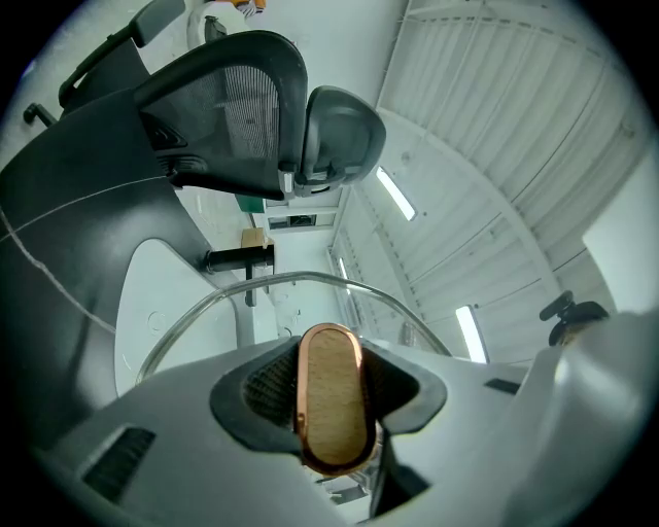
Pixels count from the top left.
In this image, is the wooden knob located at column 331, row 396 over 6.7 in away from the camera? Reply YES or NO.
NO
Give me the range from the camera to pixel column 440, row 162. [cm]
156.0 cm
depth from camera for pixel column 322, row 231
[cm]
502.6 cm
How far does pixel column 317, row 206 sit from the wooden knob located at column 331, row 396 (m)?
4.766 m
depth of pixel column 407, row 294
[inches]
96.9 in
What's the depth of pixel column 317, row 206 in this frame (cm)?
449.6 cm
